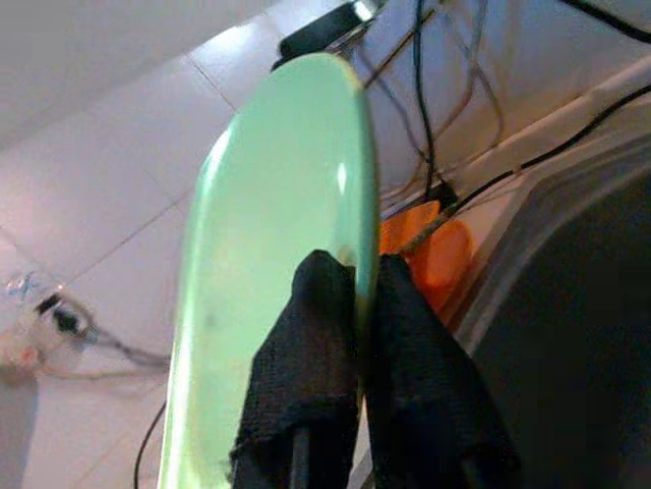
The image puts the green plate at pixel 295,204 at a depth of 16.0 cm.
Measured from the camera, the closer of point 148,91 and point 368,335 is point 368,335.
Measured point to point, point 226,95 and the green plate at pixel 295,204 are 90.0 cm apart.
